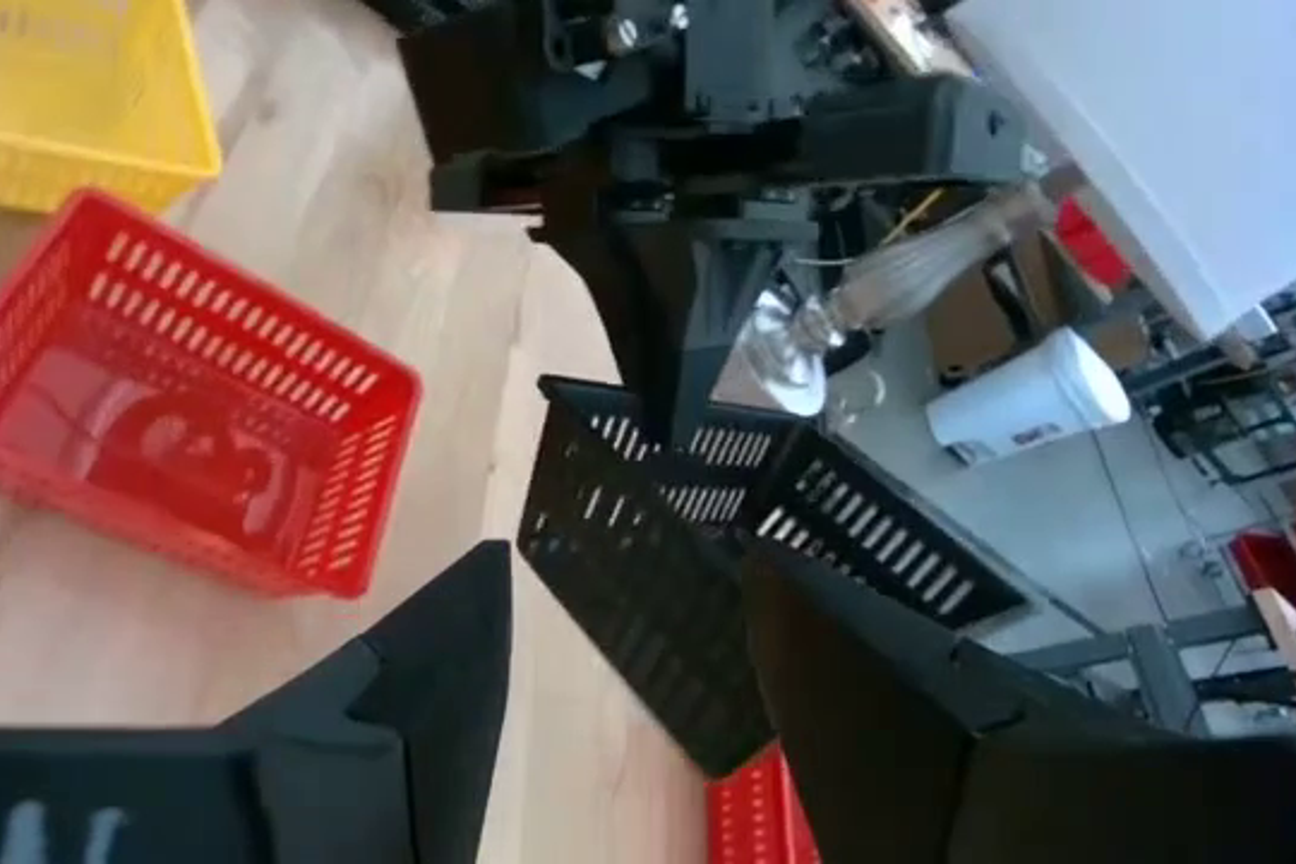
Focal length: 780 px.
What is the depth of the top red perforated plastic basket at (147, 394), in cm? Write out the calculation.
Actual size: about 11.2 cm
Opposite edges: (116, 534), (260, 282)
Apparent size = sqrt((260 - 116)^2 + (534 - 282)^2) = 290 px
Distance from the camera = focal length * actual size / apparent size = 780 * 11.2 / 290 = 30.1 cm
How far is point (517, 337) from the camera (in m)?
0.491
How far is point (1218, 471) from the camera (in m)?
4.090
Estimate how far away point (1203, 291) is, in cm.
41.0
